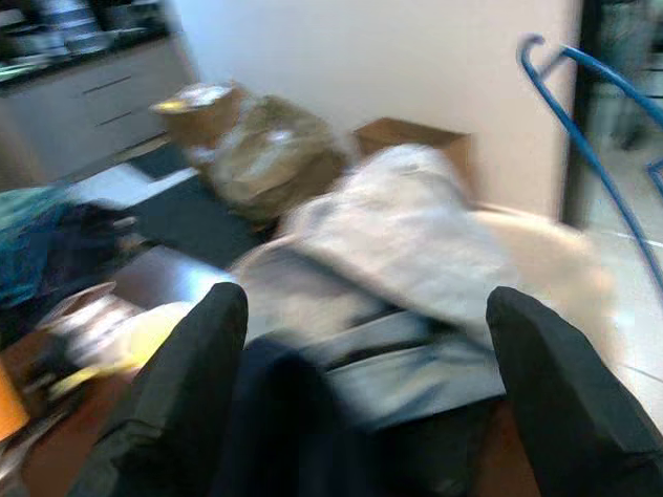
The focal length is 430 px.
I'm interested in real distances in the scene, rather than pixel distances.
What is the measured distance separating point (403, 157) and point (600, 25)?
3.208 ft

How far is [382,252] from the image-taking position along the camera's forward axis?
0.24 metres

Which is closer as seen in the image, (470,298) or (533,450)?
(533,450)

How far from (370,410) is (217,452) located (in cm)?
14.9

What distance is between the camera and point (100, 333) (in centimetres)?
36.8

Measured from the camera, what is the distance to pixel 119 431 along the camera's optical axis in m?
0.06

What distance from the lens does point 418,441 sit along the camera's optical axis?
9.17 inches

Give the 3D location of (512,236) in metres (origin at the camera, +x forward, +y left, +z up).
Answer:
(0.358, -0.152, 0.010)

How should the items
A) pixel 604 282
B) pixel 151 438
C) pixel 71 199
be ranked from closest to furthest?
1. pixel 151 438
2. pixel 604 282
3. pixel 71 199

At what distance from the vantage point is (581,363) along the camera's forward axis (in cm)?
7.3

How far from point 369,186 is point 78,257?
0.83 metres

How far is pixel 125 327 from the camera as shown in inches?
14.04

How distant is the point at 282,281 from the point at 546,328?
0.673 feet

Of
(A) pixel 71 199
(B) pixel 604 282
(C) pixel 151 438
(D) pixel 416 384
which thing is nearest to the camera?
(C) pixel 151 438

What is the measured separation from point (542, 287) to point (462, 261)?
0.510 feet

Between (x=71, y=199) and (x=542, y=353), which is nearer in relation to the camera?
(x=542, y=353)

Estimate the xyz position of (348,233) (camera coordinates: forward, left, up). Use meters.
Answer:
(0.256, -0.010, 0.009)

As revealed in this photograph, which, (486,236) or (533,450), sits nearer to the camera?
(533,450)

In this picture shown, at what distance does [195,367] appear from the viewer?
0.07m

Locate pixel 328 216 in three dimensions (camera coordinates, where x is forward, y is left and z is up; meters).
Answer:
(0.274, 0.002, 0.020)

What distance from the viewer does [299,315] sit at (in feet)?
0.85

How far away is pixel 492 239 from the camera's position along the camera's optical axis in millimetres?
257
